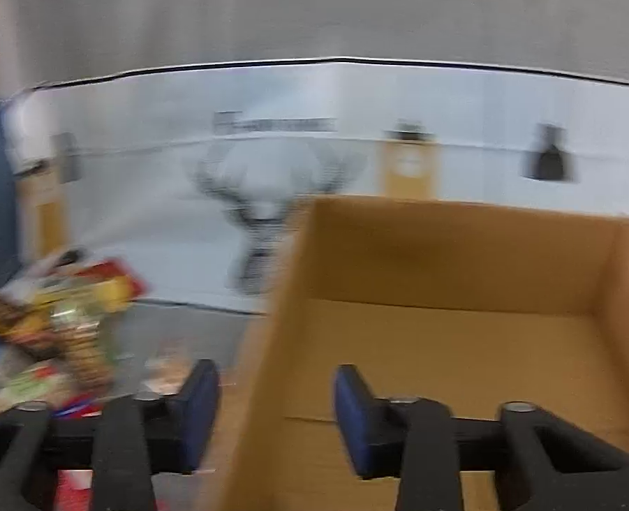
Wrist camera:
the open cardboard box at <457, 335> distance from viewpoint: 16.8in
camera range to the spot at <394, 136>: 22.6in
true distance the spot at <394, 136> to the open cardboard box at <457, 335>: 9.9in
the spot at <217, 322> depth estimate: 19.5in
